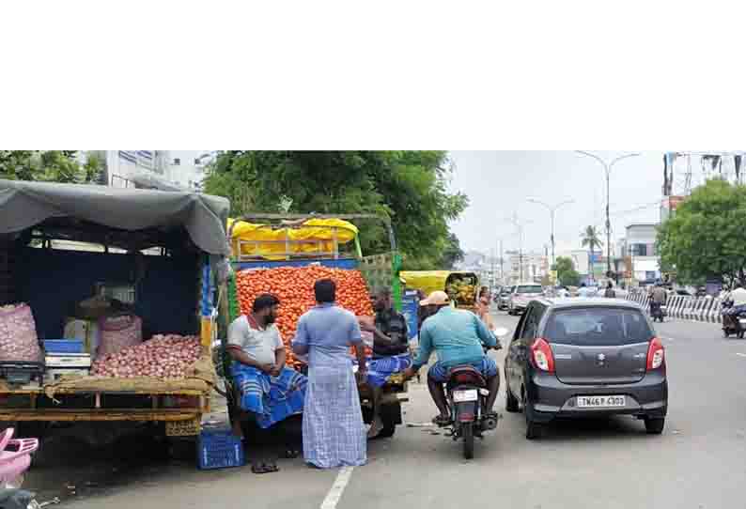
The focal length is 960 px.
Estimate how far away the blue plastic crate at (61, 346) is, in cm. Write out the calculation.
Edge pixels: (43, 346), (84, 346)
Actual size ≈ 36.5 cm
Size in pixels = 84 - 43 = 41 px
Depth = focal length * actual size / size in pixels = 960 * 36.5 / 41 = 854.6 cm
